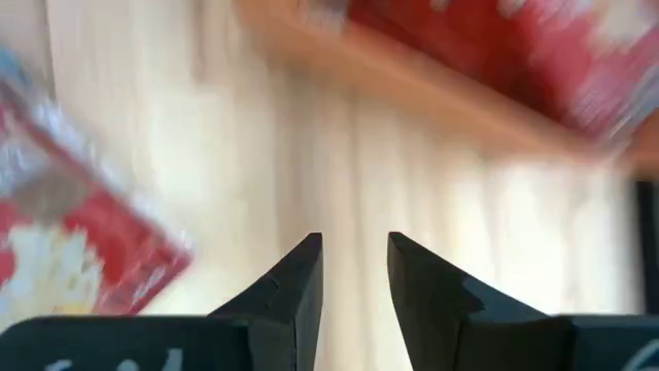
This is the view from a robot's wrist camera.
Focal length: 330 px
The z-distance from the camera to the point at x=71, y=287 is 7.0 inches.
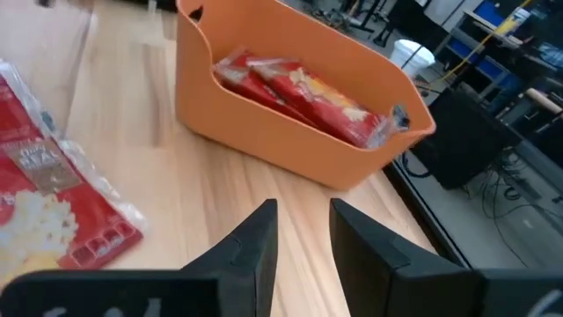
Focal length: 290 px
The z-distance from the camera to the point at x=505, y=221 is 87.0 inches.
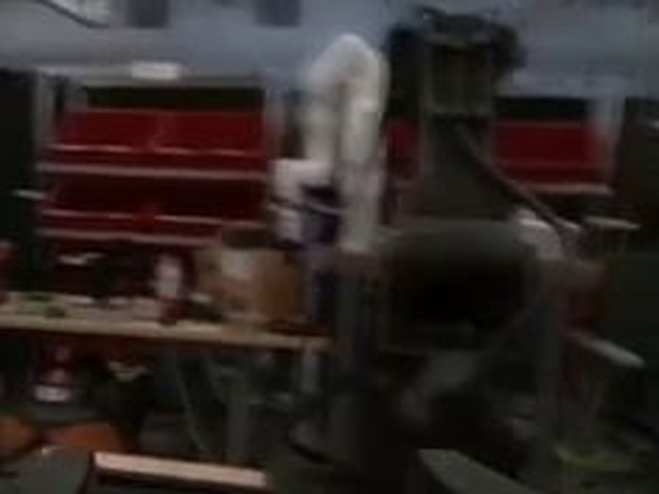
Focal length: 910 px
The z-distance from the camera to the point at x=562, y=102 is 193.7 inches.
